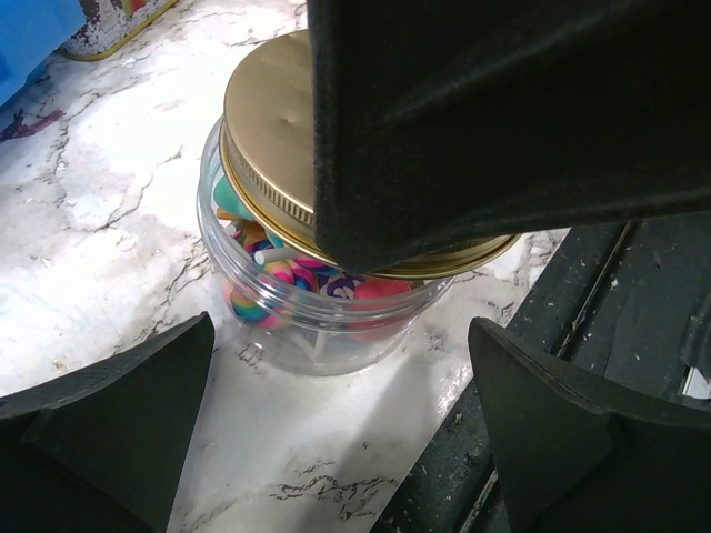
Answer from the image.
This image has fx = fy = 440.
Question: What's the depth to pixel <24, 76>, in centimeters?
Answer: 16.4 centimeters.

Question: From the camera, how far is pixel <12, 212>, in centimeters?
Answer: 16.4 centimeters.

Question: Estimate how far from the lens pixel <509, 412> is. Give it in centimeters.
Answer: 10.9 centimeters.

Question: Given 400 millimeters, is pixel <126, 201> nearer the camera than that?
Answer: Yes.

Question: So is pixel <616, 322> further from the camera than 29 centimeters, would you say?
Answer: No.

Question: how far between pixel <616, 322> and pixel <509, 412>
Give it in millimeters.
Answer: 121 millimeters.

